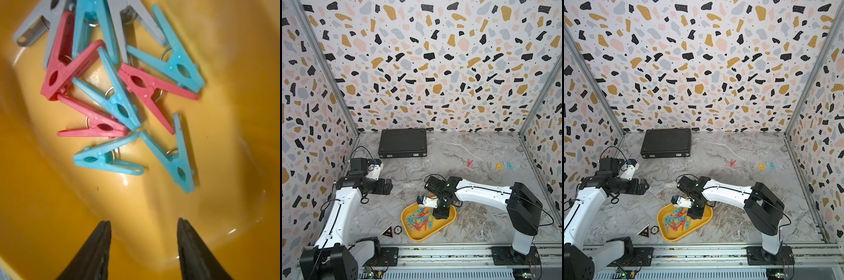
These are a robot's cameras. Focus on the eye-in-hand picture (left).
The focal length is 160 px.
is the clothespins at (118, 97) further away than 4 cm from cam

Yep

What's the distance to the spot at pixel (206, 129) from the camera position?

11.5 cm

i need the depth for the spot at pixel (80, 129)

12.1 cm

Depth to the spot at pixel (170, 114), please.

11.7 cm

